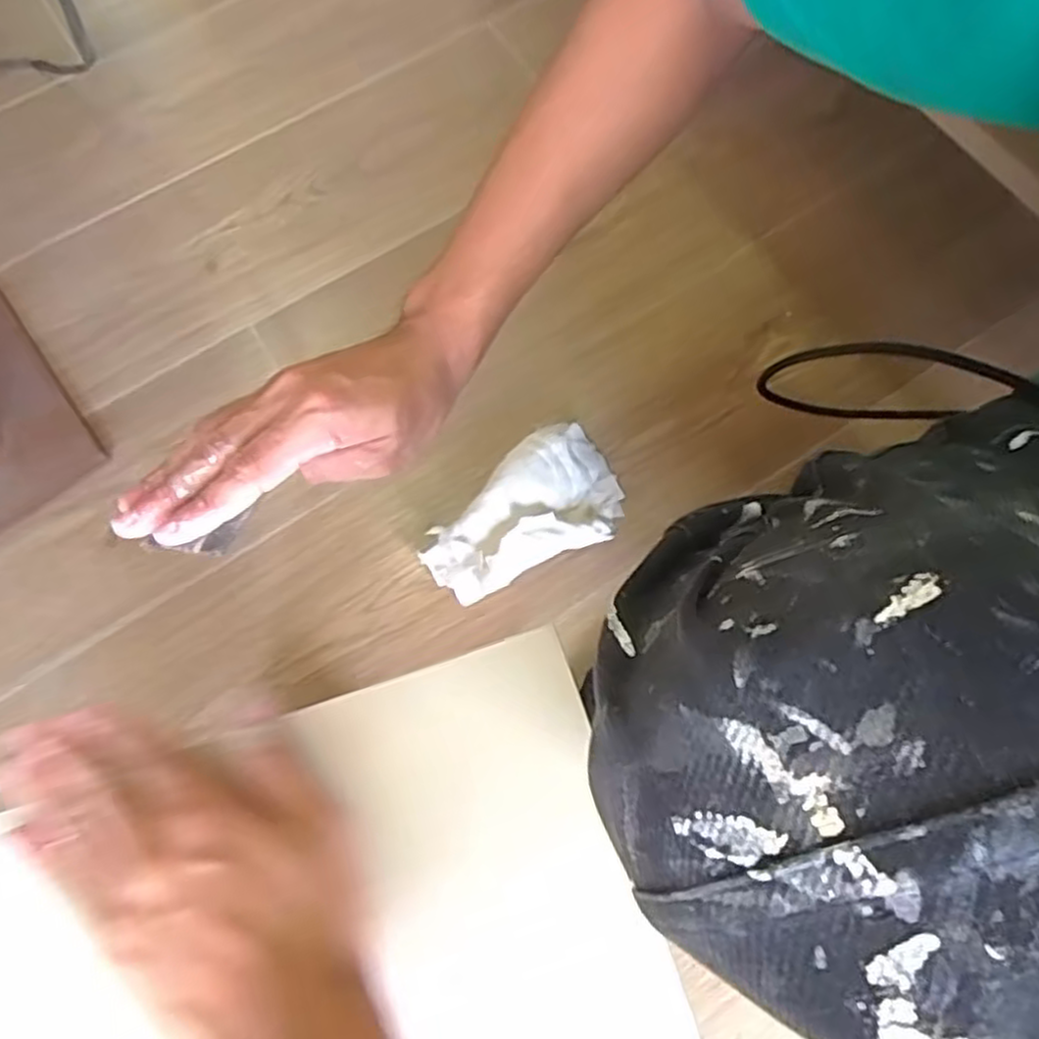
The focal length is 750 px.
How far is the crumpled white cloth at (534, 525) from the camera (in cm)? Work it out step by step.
Edge pixels: (418, 558), (611, 468)
Physical size ≈ 18.0 cm
Size in pixels = √((611 - 418)² + (558 - 468)²) = 213 px
Distance from the camera = focal length × physical size / size in pixels = 750 × 18.0 / 213 = 63.4 cm
